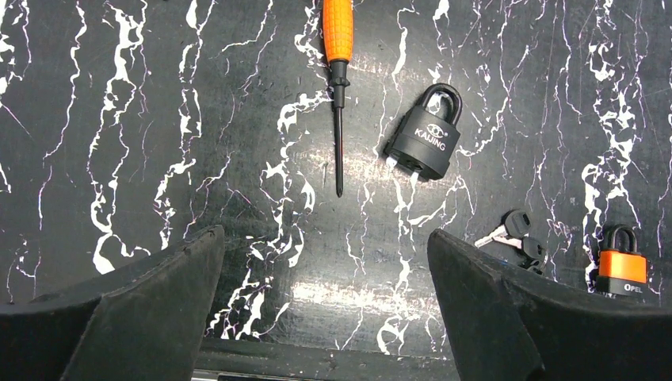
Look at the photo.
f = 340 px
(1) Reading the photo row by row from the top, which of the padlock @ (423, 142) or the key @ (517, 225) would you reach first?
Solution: the padlock
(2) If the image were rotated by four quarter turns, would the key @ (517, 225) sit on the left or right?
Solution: right
